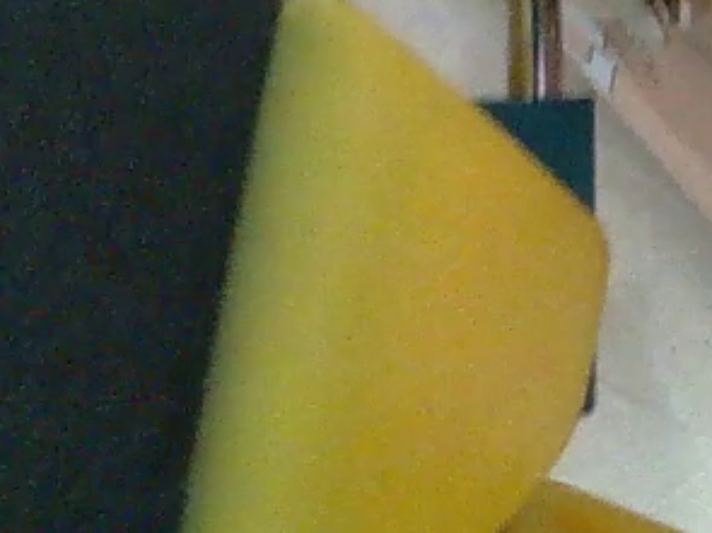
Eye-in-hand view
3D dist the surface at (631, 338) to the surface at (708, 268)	1.6 cm.
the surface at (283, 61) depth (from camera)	3.0 cm.
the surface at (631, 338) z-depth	14.8 cm.
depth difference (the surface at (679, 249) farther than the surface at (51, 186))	11.6 cm.
